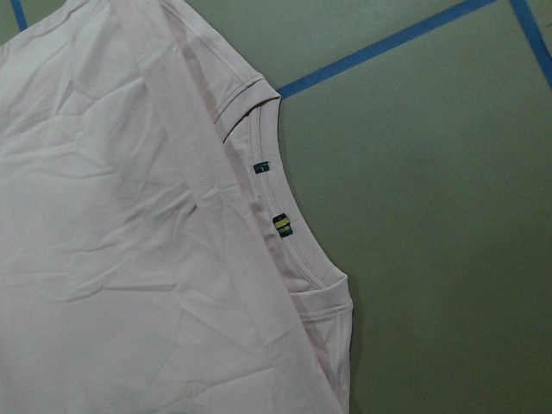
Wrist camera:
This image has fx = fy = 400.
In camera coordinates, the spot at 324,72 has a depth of 31.8 centimetres.
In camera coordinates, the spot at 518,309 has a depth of 28.0 centimetres.
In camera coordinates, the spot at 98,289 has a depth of 35.9 centimetres.
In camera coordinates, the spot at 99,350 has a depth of 35.7 centimetres.
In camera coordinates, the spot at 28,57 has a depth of 38.8 centimetres.
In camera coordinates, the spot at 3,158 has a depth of 38.9 centimetres.
